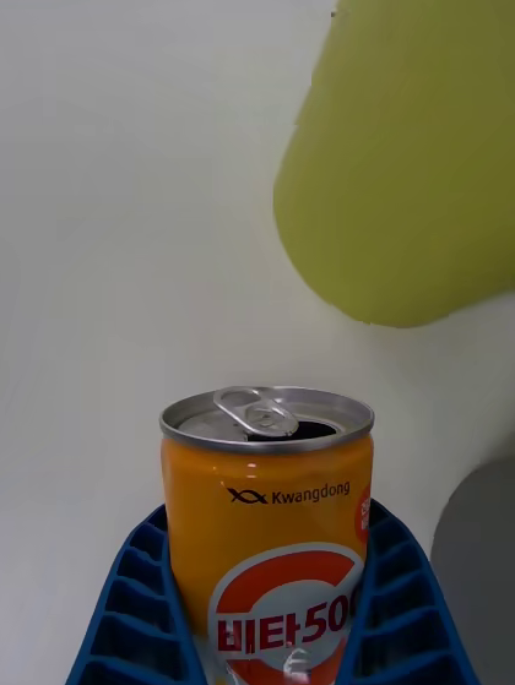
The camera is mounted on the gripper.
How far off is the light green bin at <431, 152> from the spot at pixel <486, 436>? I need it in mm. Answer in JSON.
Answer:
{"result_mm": 204}
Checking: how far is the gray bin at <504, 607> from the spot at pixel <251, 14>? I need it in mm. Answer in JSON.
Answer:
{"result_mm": 439}
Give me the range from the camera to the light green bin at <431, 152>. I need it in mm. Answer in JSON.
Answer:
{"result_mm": 179}
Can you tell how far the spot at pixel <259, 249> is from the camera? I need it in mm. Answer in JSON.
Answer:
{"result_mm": 303}
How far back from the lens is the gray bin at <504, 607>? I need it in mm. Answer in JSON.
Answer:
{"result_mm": 273}
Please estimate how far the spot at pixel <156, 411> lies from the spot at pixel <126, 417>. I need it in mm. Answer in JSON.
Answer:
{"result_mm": 15}
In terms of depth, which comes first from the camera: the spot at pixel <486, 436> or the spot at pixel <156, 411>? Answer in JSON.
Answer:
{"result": "spot at pixel <156, 411>"}
